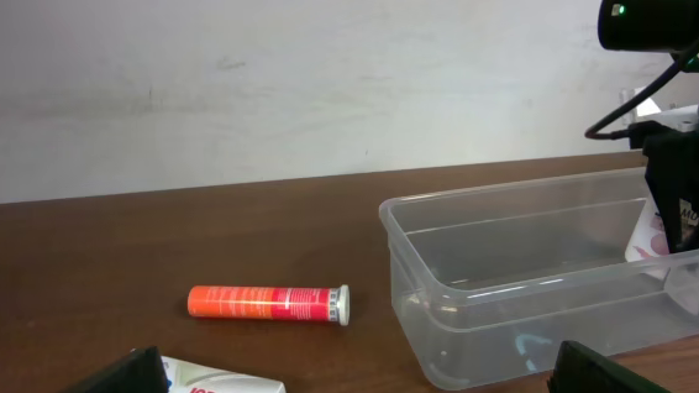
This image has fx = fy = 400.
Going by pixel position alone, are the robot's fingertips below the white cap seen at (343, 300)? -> yes
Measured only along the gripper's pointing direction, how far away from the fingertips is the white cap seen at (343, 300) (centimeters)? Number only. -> 20.2
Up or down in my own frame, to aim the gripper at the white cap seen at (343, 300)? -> down
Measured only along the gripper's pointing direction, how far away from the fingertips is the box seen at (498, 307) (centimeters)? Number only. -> 12.5
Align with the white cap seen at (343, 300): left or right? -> left
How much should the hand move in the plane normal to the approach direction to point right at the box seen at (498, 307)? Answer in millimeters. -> right by 82, down by 80
